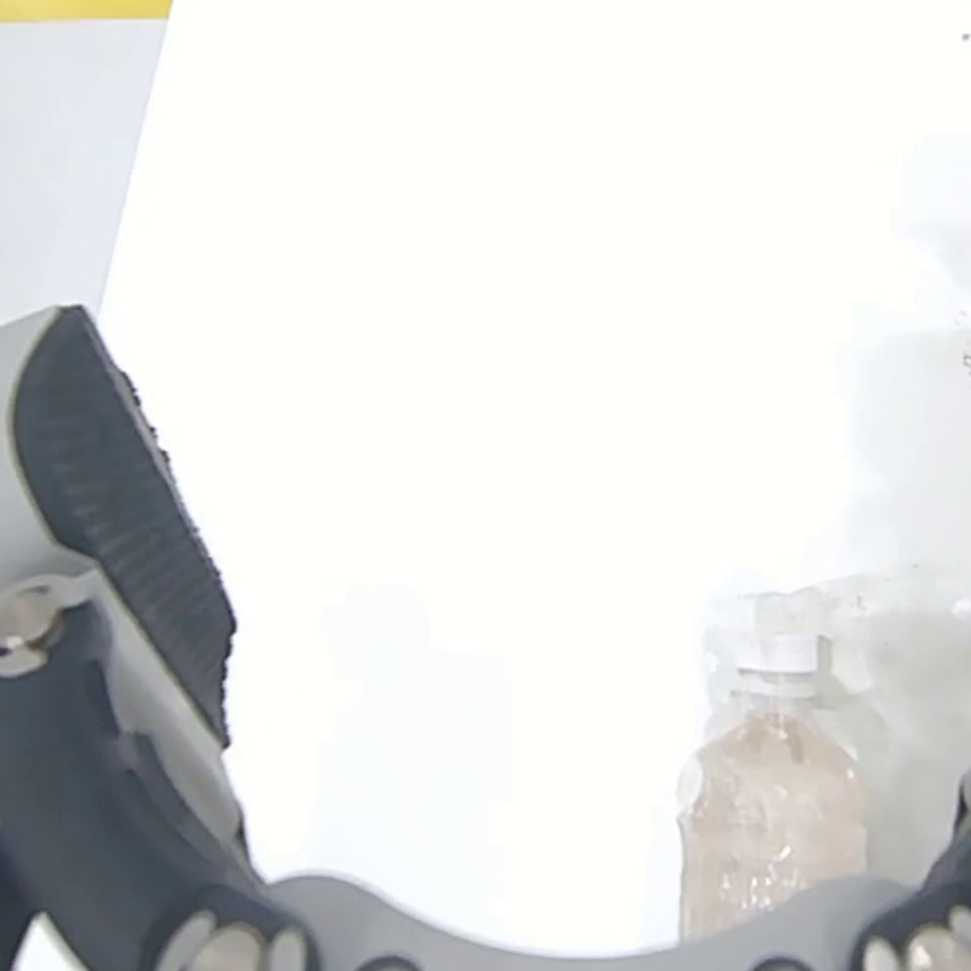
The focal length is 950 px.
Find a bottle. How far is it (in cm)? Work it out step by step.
Position in the image: (775, 806)
Edge pixels: (684, 785), (861, 785)
Size in pixels = 861 - 684 = 177 px
True size: about 6.2 cm
Depth = focal length * true size / size in pixels = 950 * 6.2 / 177 = 33.3 cm
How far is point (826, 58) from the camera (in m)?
0.42
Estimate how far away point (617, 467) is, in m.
0.39
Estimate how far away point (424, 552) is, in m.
0.40
